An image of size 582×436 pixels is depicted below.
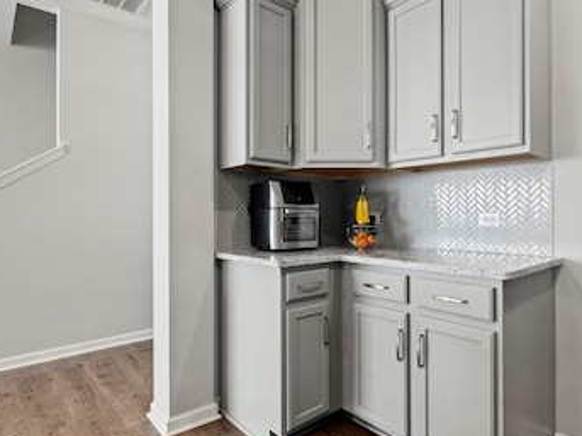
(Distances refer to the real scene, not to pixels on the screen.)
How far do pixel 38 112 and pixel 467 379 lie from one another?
5088mm

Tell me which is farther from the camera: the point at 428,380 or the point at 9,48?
the point at 9,48

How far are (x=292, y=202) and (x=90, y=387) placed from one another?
6.14ft

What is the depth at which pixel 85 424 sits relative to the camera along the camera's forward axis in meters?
2.40

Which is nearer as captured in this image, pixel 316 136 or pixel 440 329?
pixel 440 329

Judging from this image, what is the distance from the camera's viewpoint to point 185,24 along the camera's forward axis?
2300 millimetres

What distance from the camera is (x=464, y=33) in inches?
73.4

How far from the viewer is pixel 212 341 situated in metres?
2.40

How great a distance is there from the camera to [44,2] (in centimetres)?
357

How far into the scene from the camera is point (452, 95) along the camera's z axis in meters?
1.94

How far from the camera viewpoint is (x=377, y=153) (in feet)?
7.38

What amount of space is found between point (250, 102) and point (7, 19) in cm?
319

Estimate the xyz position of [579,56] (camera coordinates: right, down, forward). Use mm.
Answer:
(1384, -768, 1725)

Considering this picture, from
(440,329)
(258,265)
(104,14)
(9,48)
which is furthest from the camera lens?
(9,48)

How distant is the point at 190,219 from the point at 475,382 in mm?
1643

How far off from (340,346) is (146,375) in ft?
5.38

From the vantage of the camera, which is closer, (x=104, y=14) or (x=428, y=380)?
(x=428, y=380)

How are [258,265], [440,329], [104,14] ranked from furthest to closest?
[104,14] > [258,265] > [440,329]

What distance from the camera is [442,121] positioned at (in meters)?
1.99

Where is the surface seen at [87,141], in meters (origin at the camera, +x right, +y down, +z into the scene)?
(-1.69, -0.66, 3.72)

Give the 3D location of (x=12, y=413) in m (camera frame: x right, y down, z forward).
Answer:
(-1.57, 1.13, 2.60)

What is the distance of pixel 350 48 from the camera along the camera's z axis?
223cm

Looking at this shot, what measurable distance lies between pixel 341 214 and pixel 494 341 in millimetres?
1671
